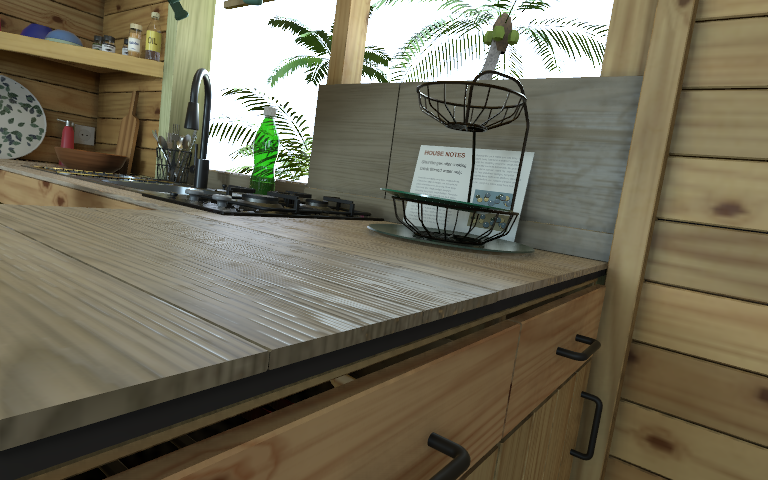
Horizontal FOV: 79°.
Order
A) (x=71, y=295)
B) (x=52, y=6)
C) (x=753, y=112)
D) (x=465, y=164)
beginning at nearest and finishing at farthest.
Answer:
(x=71, y=295) → (x=753, y=112) → (x=465, y=164) → (x=52, y=6)

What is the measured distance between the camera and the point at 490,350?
474 mm

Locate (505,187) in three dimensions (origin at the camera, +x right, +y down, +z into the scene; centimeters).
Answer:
(27.7, -12.0, 106.7)

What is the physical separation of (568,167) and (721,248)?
31.6 cm

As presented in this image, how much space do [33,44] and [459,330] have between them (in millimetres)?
1979

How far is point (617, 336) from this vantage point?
0.916 meters

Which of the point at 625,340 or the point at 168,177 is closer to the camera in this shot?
the point at 625,340

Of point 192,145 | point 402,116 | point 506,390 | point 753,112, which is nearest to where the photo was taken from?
point 506,390

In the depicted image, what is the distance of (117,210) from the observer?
72.8 cm

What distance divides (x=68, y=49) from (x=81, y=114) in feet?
1.552

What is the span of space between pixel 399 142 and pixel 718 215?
0.732 meters

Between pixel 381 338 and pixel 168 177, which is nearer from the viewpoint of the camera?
pixel 381 338

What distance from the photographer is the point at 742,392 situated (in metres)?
0.842

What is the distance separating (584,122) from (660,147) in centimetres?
16.5

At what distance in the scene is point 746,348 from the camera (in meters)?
0.838

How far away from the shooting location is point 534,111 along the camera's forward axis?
3.426 ft

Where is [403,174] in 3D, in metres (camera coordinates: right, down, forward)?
(0.052, -0.175, 1.252)

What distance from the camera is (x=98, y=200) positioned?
3.478ft

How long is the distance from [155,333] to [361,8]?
4.547 feet

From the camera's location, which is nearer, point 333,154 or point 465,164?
point 465,164

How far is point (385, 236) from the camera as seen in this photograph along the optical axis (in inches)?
34.12

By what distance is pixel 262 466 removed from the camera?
9.45 inches

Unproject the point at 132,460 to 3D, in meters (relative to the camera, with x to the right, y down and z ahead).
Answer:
(-0.219, 0.192, 0.407)
